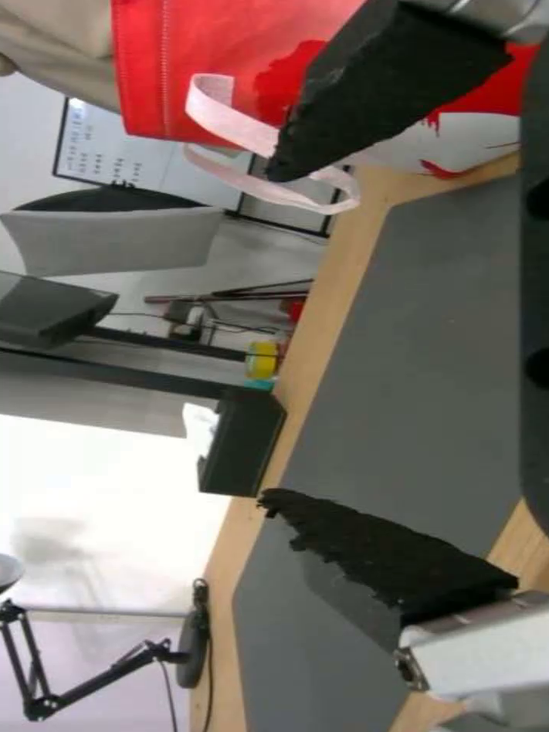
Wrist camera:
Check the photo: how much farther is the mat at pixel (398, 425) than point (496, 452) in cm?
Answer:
My estimate is 12.2 cm.
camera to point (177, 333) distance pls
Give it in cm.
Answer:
Point (177, 333) sits about 221.3 cm away.
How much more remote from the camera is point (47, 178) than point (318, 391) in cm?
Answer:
Something like 196.6 cm.
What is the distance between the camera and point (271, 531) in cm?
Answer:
Approximately 66.9 cm.
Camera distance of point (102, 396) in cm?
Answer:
It's roughly 103.7 cm from the lens.
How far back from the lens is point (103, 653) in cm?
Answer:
About 102.1 cm from the camera.
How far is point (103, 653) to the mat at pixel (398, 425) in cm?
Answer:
Close to 102.6 cm.
